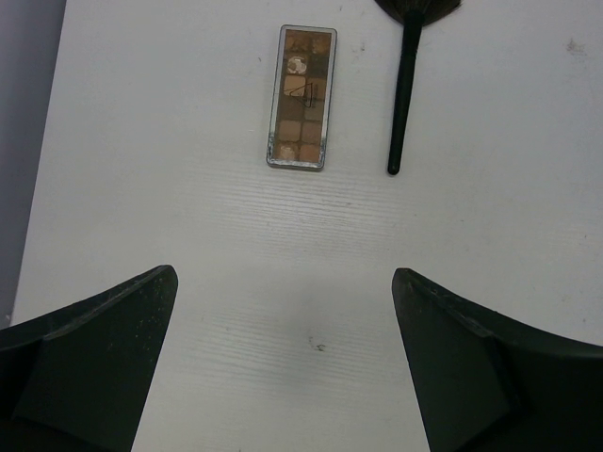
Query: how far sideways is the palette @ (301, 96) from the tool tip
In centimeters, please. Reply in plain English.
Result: Around 0.8 cm right.
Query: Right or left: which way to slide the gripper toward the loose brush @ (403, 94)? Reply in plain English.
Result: Right!
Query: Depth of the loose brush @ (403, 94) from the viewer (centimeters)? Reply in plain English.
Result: Around 32.4 cm.
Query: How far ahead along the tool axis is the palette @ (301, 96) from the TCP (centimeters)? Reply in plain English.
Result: About 22.1 cm.
